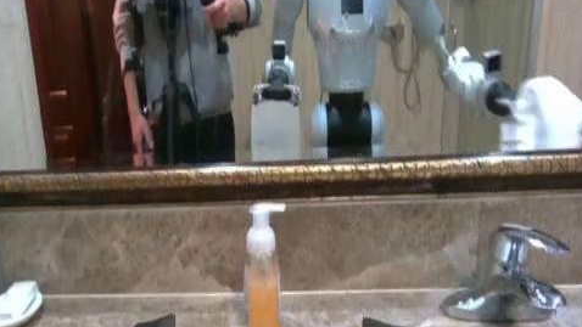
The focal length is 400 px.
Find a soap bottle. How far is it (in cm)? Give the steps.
Pixel: (262, 271)
Edge pixels: (245, 277), (279, 278)
Apparent size = sqrt((279 - 245)^2 + (278 - 277)^2) = 34 px
Actual size: about 4.2 cm
Distance from the camera = focal length * actual size / apparent size = 400 * 4.2 / 34 = 49.4 cm
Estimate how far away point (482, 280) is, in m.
0.523
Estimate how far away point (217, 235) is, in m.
0.591
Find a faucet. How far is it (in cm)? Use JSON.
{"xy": [505, 294], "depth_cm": 50.5}
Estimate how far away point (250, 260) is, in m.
0.497
